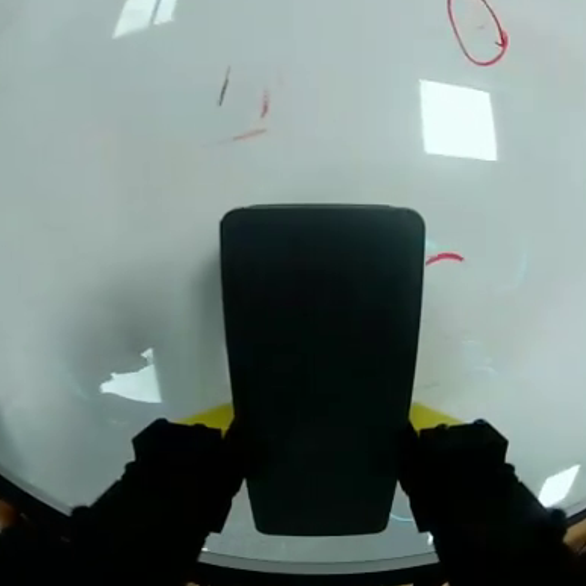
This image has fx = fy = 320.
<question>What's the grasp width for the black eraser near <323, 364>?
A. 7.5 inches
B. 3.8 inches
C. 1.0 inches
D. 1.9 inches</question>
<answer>D</answer>
